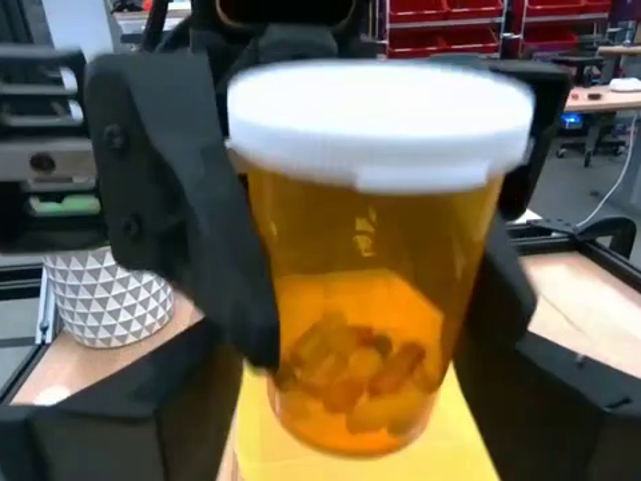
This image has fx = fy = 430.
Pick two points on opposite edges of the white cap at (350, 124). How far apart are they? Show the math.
Real span ≈ 4.2 cm
Edge pixels: (229, 118), (527, 135)
Apparent span = sqrt((527 - 229)^2 + (135 - 118)^2) = 298 px
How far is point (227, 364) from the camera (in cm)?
8.7
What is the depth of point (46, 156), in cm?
11.7
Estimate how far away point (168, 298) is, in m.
0.529
